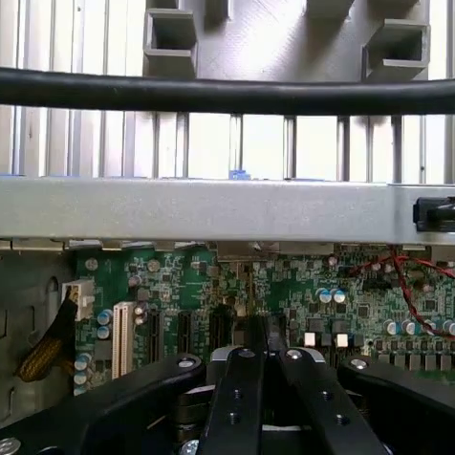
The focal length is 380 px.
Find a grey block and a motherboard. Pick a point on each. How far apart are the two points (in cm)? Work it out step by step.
Grey block: at (396, 54), depth: about 25.6 cm
Motherboard: at (338, 302), depth: about 24.3 cm
Difference across the image: about 17.3 cm
Depth difference = 25.6 - 24.3 = 1.3 cm
Distance = sqrt(difference across the image^2 + depth difference^2) = sqrt(17.3^2 + 1.3^2) = 17.3 cm
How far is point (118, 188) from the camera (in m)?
0.100
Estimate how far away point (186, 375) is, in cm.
10.2
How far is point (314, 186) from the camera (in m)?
0.101
